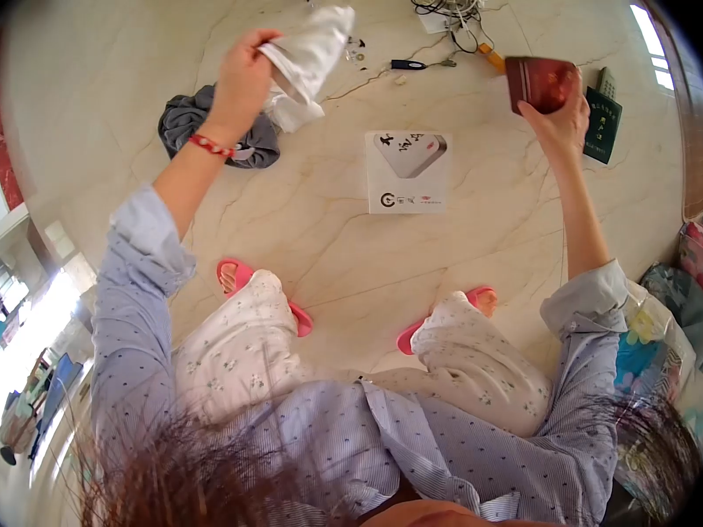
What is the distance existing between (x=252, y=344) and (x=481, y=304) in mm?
446

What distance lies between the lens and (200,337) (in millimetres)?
247

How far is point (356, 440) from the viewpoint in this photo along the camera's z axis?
0.180 metres

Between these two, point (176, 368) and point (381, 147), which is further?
point (381, 147)

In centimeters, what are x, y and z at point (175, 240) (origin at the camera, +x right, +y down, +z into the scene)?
(-16.6, -2.4, 21.8)

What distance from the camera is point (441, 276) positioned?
1.730 feet

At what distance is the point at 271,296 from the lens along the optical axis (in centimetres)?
45.4

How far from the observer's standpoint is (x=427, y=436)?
190 millimetres

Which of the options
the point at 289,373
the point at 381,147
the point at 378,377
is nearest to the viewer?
the point at 289,373

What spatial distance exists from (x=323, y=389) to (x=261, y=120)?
378 millimetres

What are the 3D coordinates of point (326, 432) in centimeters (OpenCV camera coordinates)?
(-1.8, 13.4, 18.6)

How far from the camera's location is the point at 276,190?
452 millimetres

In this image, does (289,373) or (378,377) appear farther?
(378,377)

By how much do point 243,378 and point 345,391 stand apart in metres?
0.099

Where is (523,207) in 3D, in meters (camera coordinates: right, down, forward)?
(0.319, -0.105, 0.422)

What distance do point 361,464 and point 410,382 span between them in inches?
7.90

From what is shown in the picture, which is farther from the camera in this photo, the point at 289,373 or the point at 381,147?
the point at 381,147

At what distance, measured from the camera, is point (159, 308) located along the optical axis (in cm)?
21.7

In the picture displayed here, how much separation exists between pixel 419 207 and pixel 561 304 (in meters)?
0.246

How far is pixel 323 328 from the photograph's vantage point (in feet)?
2.108

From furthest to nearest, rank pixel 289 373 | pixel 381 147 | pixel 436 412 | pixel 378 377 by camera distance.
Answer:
1. pixel 378 377
2. pixel 381 147
3. pixel 289 373
4. pixel 436 412

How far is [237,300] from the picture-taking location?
0.337m

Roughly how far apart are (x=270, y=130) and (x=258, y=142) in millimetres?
27
